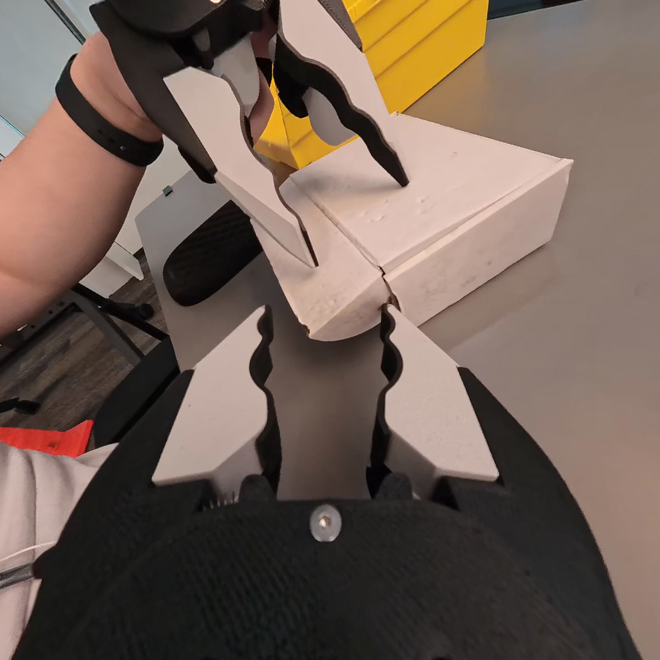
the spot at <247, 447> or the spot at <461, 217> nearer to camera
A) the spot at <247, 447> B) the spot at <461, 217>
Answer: A
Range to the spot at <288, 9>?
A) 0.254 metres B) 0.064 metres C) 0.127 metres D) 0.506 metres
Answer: C
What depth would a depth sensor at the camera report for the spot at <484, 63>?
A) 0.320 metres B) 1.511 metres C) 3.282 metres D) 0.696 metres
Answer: A
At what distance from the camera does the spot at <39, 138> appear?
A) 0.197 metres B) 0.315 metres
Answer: A
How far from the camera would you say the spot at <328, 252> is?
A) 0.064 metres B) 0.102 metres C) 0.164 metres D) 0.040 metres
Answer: C
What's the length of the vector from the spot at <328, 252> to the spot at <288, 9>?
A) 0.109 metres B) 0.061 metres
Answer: A
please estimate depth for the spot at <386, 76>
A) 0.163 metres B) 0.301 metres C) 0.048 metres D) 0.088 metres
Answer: B
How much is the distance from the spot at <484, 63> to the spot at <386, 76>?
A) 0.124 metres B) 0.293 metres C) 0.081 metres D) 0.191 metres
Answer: A
